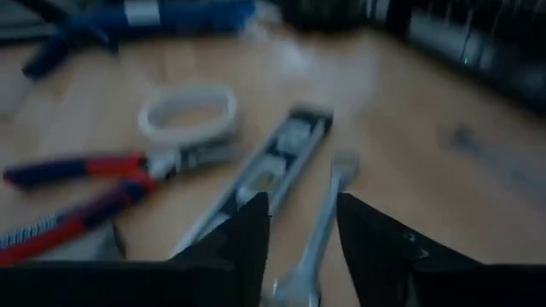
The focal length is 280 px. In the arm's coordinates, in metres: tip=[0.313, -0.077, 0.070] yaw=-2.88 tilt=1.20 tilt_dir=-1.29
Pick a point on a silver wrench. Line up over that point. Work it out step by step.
Silver wrench: at (323, 225)
Where the gripper would land: (300, 282)
Error right in the image ≈ 0.018 m
Error up in the image ≈ 0.041 m
Image right, in the arm's axes = (cos(yaw), sin(yaw)) = (cos(-2.88), sin(-2.88)) = (-0.966, -0.259)
Image up, in the arm's axes = (-sin(yaw), cos(yaw)) = (0.259, -0.966)
Move = error right × image right + error up × image up = 0.018 × (-0.966, -0.259) + 0.041 × (0.259, -0.966) = (-0.007, -0.044) m
New position = tip + move = (0.313, -0.077) + (-0.007, -0.044) = (0.306, -0.121) m
Length of the move = √((-0.007)² + (-0.044)²) = 0.045 m
Lined up before moving (within 0.02 m)? 0.045 ≥ 0.02, so no
